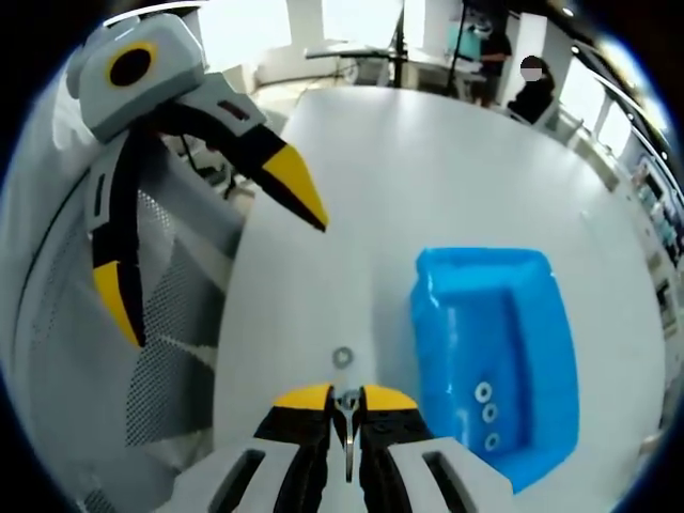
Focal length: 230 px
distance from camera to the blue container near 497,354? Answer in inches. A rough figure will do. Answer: 6 inches.
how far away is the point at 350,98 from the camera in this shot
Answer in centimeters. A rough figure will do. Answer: 40 centimeters.
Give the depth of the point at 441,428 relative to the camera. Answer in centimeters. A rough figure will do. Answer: 10 centimeters.
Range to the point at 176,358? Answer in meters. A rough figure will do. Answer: 0.15 meters.
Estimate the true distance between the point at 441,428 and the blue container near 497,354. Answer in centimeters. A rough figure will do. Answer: 9 centimeters.
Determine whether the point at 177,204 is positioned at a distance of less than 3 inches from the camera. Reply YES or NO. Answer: NO.
